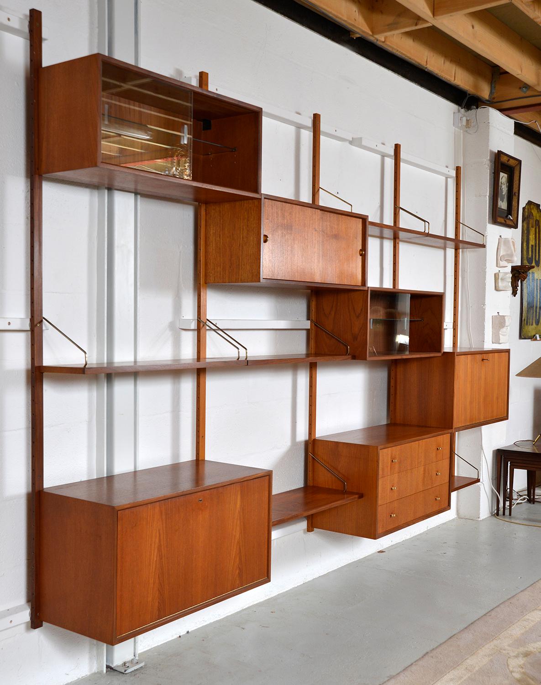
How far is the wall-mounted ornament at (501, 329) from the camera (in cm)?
595.7
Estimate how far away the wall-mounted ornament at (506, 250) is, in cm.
595.7
